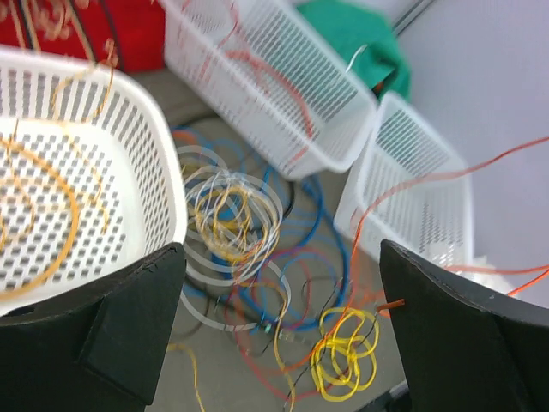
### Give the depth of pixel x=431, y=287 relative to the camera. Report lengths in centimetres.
Maybe 9.7 cm.

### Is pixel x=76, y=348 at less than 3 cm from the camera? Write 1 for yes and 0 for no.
0

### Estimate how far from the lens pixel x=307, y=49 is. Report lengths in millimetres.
The depth is 619 mm.

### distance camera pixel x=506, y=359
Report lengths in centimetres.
It's about 6.5 cm away.

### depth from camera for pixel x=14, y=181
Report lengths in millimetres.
338 mm.

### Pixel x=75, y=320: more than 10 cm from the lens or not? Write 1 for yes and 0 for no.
0

